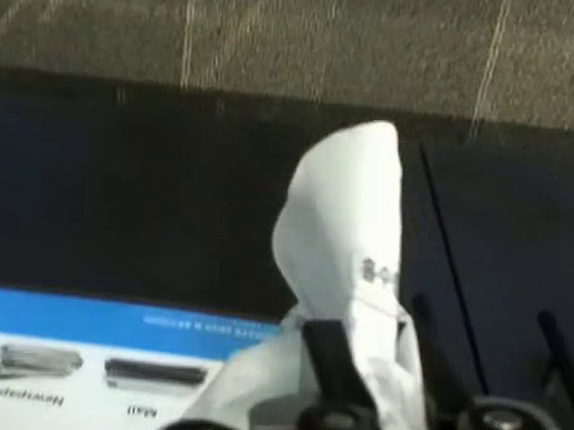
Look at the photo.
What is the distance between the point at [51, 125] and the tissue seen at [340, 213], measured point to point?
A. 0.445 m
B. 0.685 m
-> B. 0.685 m
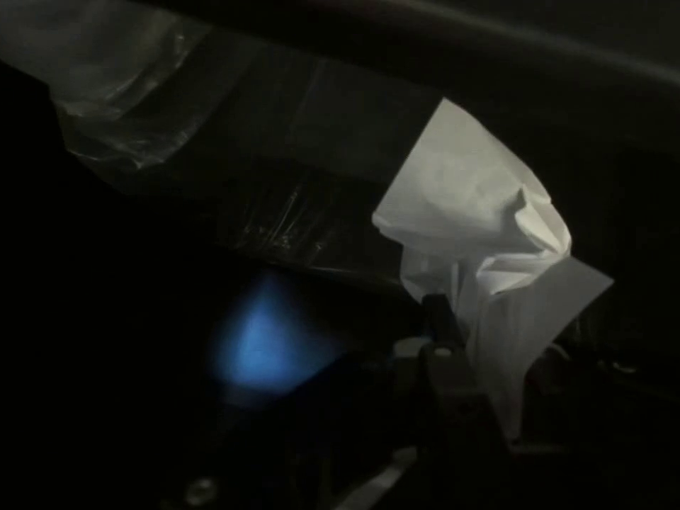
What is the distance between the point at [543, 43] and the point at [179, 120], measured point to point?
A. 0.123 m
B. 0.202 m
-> B. 0.202 m
